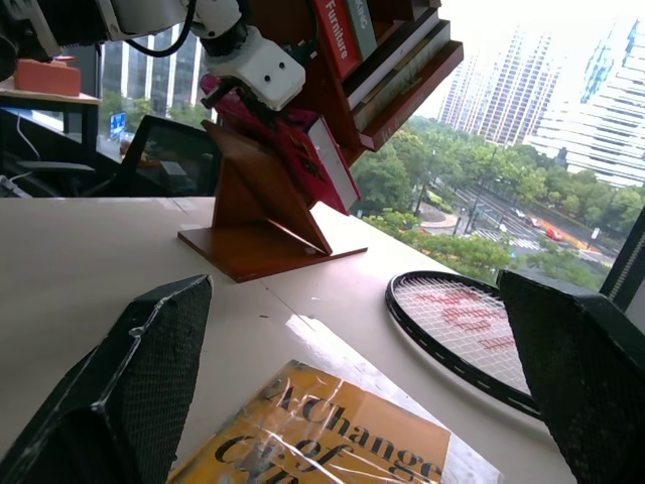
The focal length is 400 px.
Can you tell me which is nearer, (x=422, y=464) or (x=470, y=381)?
(x=422, y=464)

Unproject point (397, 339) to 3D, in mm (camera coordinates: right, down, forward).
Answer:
(90, 110, 463)

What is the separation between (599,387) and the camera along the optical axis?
0.065 meters

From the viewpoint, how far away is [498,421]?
1.205ft

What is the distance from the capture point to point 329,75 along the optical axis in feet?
1.614

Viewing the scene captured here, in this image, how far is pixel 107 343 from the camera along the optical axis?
6.7 centimetres

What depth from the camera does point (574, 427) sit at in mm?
71

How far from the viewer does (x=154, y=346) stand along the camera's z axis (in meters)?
0.071

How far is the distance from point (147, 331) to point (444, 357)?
0.403 m

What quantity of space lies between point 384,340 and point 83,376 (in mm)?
421

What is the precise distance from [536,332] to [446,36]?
1.979 ft

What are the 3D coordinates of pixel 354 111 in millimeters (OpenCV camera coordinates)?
(47, -183, 544)

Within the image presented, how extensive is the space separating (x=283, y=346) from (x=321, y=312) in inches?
3.61

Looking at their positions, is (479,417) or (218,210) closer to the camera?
(479,417)

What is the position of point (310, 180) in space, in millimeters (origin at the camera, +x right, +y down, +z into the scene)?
(-11, -83, 517)

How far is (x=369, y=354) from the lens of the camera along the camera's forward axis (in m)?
0.426

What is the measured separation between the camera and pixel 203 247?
1.846 feet

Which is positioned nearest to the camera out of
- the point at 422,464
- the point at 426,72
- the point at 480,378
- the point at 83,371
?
the point at 83,371

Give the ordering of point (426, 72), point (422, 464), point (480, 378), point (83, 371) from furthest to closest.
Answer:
point (426, 72), point (480, 378), point (422, 464), point (83, 371)

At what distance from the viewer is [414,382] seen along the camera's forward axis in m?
0.398

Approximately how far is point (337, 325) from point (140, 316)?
40.4cm

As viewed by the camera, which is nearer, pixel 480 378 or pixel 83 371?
pixel 83 371

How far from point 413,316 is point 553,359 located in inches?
17.28
